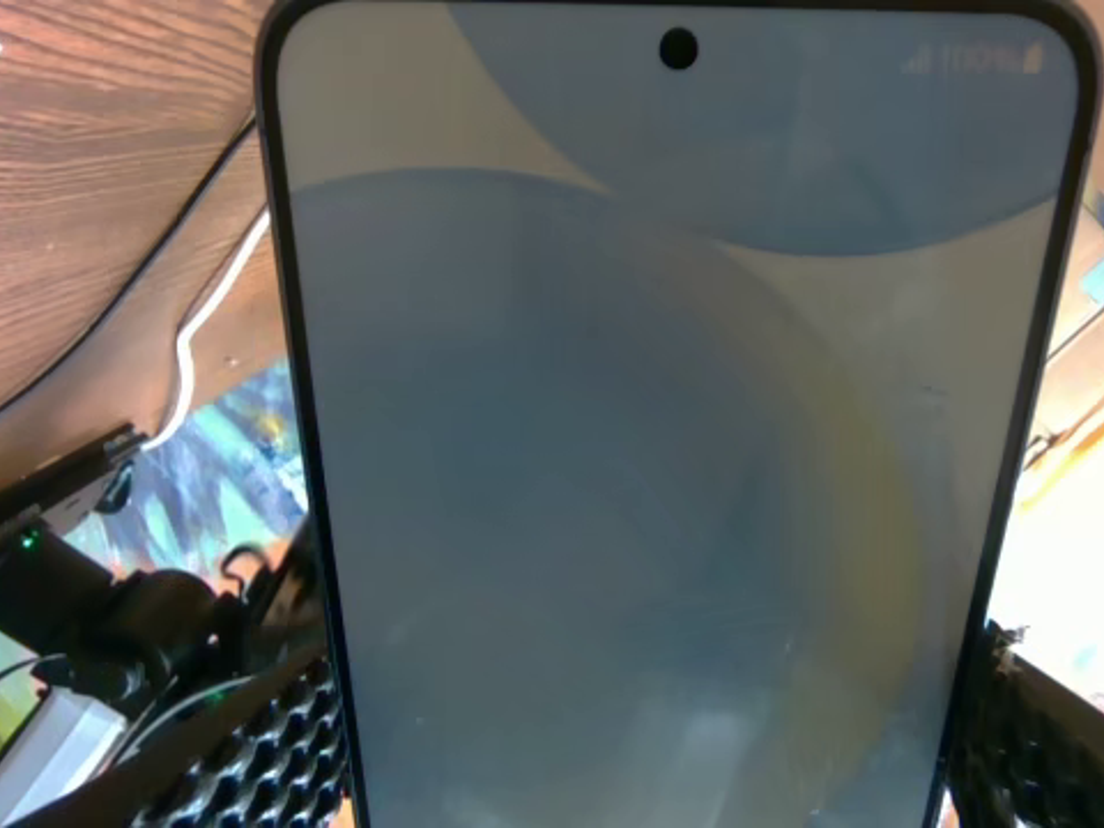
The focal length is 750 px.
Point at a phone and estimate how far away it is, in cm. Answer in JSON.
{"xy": [672, 228], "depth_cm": 7.2}
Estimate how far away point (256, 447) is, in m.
1.091
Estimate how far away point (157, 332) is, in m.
0.529
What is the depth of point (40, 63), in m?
0.262
